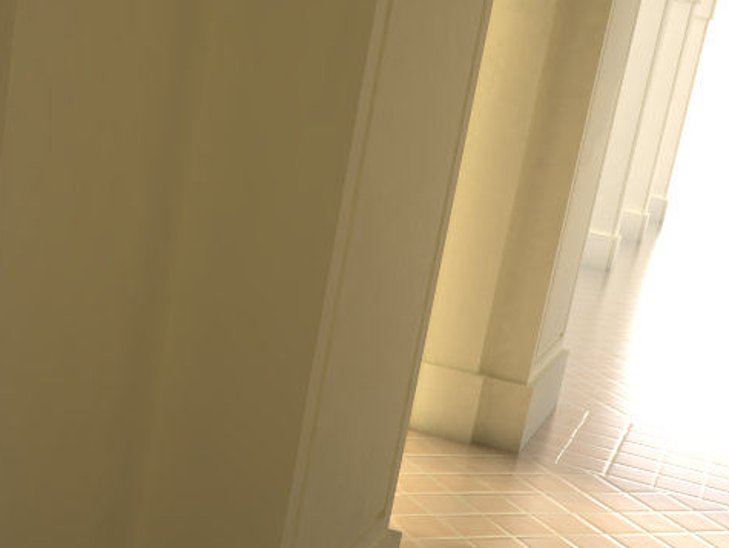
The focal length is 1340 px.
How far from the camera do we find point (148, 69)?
3477mm

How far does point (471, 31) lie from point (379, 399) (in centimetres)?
131

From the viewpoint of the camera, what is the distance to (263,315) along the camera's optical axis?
385 centimetres

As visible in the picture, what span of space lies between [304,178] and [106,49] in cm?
72

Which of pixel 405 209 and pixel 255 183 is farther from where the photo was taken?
pixel 405 209

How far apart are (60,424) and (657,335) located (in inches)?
410

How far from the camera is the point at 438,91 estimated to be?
14.7ft

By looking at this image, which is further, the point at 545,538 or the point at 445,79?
the point at 545,538

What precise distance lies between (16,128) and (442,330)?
5.51m

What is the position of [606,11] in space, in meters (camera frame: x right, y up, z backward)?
(1.39, 1.49, -7.88)

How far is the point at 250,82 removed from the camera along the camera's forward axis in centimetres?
378

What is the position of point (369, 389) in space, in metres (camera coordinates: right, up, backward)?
(0.02, -0.39, -4.50)

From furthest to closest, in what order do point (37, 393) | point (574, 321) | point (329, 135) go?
point (574, 321)
point (329, 135)
point (37, 393)

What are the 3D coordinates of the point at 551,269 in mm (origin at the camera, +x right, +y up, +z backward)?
(1129, 23, -8133)

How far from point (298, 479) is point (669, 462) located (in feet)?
17.3

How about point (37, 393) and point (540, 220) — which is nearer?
point (37, 393)

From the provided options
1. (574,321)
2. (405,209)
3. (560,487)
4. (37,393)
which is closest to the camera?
(37,393)

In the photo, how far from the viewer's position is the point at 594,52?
7.92m

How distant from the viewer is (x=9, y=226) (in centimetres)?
299

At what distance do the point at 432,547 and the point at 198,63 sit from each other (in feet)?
11.0

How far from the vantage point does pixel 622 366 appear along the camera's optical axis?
450 inches

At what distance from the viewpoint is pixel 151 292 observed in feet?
12.4

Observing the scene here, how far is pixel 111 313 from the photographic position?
3.56 meters
